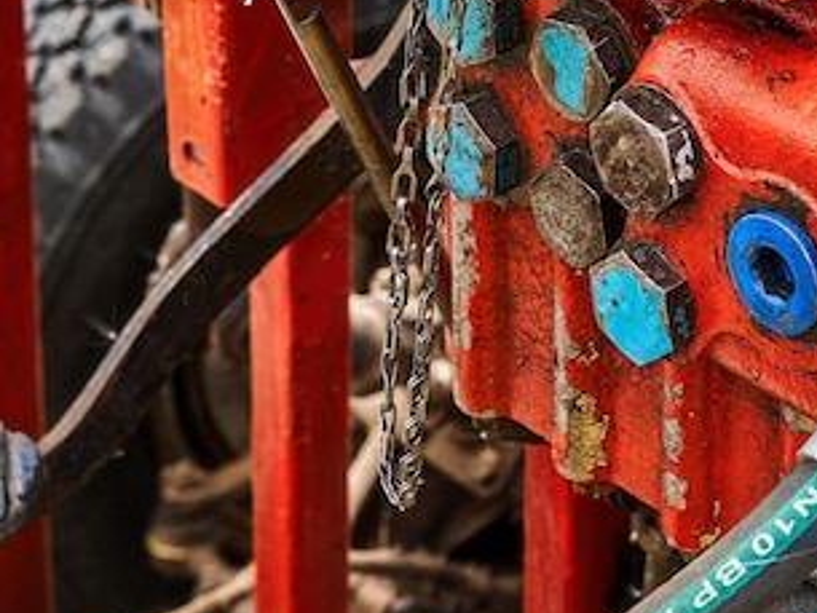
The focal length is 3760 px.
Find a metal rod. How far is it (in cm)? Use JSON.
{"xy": [328, 65], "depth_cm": 90.4}
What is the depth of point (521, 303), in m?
0.895
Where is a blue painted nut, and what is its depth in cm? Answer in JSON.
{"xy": [641, 303], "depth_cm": 82.8}
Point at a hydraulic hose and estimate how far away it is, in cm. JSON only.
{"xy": [727, 576], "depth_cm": 75.0}
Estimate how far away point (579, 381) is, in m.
0.876
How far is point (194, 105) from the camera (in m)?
1.088
